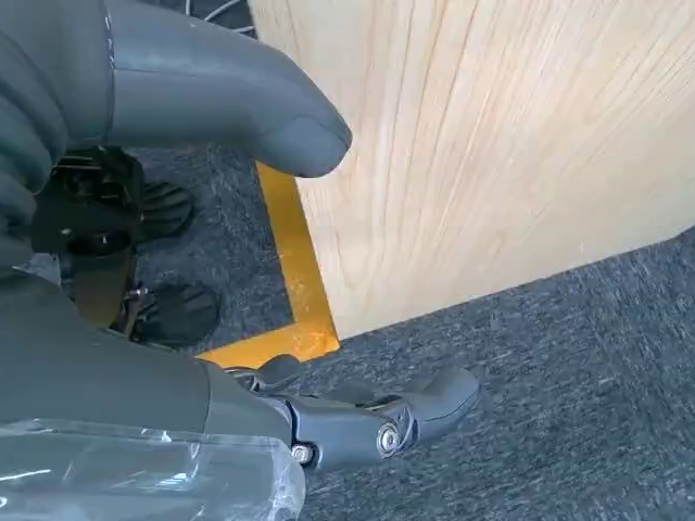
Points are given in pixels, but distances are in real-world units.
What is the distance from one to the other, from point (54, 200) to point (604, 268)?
2.503 ft

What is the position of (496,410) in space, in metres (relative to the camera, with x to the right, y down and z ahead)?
(0.222, 0.224, 0.693)

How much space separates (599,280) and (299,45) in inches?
28.56

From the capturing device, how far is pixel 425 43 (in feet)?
0.652

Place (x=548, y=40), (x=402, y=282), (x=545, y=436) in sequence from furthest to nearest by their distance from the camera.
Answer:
(x=545, y=436) → (x=402, y=282) → (x=548, y=40)

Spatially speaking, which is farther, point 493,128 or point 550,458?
point 550,458

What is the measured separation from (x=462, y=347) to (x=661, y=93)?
48.9 cm

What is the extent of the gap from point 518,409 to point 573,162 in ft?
1.492

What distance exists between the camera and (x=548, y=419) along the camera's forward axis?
2.254 feet

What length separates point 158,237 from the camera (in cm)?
78.8

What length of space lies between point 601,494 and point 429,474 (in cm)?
24.4

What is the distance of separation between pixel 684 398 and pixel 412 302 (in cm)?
45.1

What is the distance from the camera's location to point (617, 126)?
1.061ft

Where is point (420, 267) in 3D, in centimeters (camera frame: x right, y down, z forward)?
(7.8, 0.8, 50.3)

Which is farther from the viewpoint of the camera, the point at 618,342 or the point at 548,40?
the point at 618,342

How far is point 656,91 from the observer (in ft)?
0.967

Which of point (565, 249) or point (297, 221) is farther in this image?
point (297, 221)

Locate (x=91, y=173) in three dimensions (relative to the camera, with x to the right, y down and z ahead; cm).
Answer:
(-19.1, -6.5, 35.2)

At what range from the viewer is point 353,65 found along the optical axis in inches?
7.83

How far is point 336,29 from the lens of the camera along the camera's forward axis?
179 mm

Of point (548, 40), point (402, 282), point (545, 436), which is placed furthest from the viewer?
point (545, 436)

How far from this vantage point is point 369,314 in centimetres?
63.4

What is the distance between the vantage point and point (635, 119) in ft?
1.057
